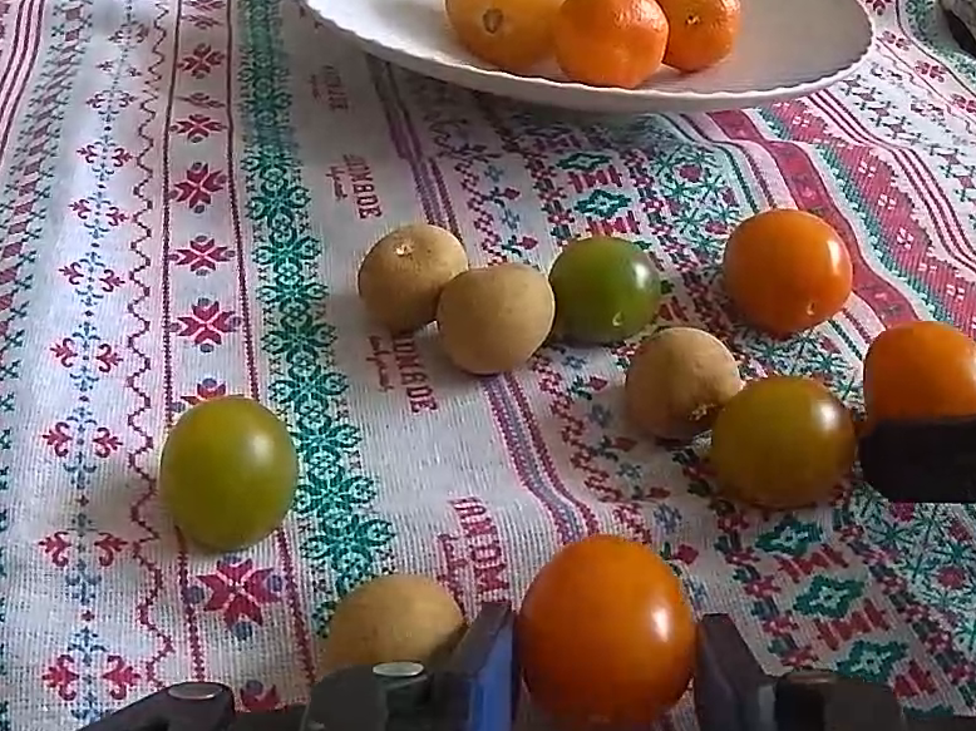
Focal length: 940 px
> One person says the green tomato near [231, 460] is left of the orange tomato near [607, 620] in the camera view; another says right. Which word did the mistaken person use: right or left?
Right.
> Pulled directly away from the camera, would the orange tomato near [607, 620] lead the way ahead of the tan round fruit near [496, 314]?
No.
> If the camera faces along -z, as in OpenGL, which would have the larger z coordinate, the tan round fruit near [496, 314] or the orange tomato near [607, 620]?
The orange tomato.
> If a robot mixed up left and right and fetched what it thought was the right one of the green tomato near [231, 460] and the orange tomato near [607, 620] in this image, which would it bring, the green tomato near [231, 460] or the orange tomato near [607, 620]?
The green tomato.
